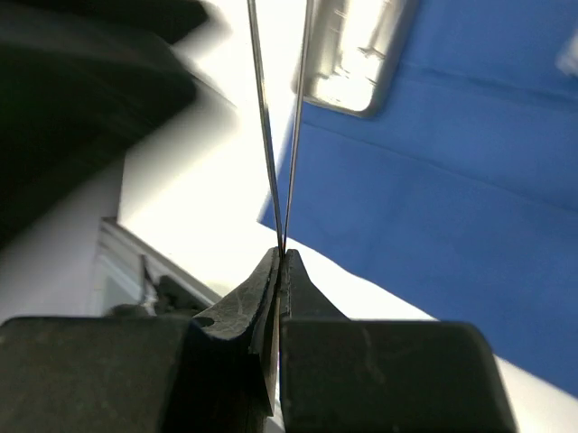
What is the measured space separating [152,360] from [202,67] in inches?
20.33

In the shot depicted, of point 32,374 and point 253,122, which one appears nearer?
point 32,374

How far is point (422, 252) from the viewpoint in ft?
1.073

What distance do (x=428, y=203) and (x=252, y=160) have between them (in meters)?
0.219

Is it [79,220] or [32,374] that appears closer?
[32,374]

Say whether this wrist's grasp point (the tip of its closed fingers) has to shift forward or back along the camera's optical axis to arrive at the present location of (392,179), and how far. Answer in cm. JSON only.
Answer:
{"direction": "forward", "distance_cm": 19.0}

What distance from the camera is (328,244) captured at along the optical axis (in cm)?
38.4

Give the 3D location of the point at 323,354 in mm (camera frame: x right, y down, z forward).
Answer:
(2, 13, 32)

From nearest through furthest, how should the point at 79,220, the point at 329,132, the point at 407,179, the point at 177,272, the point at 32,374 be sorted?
1. the point at 32,374
2. the point at 407,179
3. the point at 329,132
4. the point at 177,272
5. the point at 79,220

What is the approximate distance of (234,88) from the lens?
45.3 centimetres

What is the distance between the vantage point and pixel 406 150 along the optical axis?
1.084 feet

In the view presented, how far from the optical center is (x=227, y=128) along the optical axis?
0.464m

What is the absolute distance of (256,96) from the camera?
433 mm

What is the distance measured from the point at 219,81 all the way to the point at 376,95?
0.232m

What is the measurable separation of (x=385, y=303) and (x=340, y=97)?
0.214 metres

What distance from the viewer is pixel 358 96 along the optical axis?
354 mm

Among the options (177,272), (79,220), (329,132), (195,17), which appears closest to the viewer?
(195,17)

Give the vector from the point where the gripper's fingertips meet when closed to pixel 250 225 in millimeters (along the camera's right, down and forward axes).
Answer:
(-52, -4, 300)

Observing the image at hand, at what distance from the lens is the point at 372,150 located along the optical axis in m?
0.349

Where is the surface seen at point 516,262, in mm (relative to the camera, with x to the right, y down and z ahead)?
(178, 38, 284)

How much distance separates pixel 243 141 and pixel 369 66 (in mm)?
180

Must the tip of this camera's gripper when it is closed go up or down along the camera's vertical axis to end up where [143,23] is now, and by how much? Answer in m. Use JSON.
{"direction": "up", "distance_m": 0.090}

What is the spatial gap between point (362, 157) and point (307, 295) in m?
0.280

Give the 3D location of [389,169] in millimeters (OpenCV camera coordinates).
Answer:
(90, -44, 340)

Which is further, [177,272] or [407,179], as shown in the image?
[177,272]

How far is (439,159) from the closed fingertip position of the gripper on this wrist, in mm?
222

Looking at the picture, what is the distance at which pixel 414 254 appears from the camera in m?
0.332
